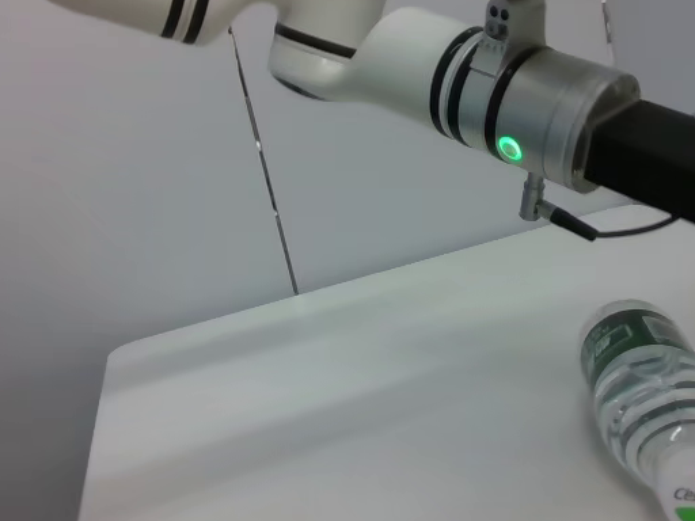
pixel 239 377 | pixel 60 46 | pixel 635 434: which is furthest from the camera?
pixel 60 46

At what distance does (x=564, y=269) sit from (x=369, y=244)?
22.7cm

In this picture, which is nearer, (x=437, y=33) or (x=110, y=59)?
(x=437, y=33)

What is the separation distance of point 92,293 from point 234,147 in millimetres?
206

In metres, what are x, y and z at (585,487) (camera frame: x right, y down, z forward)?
(0.119, 0.114, 0.408)

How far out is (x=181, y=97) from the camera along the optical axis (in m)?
0.827

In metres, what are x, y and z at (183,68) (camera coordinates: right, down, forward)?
(-0.161, -0.189, 0.821)

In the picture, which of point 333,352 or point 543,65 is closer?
point 543,65

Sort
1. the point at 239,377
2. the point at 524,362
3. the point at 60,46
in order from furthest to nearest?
the point at 60,46
the point at 239,377
the point at 524,362

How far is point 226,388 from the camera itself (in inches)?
25.92

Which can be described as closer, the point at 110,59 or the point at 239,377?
the point at 239,377

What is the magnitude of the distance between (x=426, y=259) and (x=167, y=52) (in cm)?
34.4

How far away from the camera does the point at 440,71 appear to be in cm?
42.4

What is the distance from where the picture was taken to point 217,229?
86.3 cm

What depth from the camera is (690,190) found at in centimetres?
35.8

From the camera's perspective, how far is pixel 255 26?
827mm

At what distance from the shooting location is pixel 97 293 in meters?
0.851

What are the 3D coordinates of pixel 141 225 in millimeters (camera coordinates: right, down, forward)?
(-208, -35, 846)

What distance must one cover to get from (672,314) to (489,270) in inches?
9.37

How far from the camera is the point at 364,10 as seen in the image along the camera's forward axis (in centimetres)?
47.0

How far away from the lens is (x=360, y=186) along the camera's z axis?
2.907 ft

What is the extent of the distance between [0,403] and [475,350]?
511 millimetres

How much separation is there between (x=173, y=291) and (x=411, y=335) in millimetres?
303
